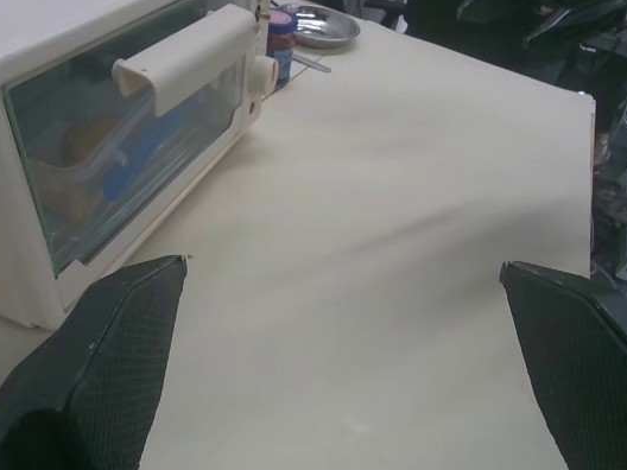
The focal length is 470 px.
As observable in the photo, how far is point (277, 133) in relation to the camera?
1.569 ft

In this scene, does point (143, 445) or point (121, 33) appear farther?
point (121, 33)

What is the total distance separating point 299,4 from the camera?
28.79 inches

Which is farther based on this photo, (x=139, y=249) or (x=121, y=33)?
(x=139, y=249)

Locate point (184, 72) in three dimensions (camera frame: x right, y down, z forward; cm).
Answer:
(-6.5, -8.2, 23.6)

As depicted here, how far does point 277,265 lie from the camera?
35.3 centimetres

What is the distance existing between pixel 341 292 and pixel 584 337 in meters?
0.273

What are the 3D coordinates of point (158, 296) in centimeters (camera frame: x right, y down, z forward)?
(-2.8, 1.1, 8.4)

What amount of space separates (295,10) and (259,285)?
53.1 cm

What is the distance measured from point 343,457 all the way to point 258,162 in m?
0.272

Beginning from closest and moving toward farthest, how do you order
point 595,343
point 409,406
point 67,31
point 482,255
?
point 595,343, point 67,31, point 409,406, point 482,255

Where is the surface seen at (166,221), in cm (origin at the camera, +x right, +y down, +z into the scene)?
(-11.5, -1.1, 36.8)

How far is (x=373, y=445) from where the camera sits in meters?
0.265

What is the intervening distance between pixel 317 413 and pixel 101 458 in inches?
9.00

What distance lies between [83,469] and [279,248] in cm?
30.6

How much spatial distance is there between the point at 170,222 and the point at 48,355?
316mm

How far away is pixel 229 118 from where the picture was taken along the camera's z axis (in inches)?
14.84

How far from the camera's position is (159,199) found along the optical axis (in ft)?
1.044

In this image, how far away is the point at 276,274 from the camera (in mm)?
346

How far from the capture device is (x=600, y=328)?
0.068 m

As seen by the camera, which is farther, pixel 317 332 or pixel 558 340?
pixel 317 332

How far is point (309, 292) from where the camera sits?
339 mm

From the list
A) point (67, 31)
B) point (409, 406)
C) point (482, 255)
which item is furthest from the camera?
point (482, 255)
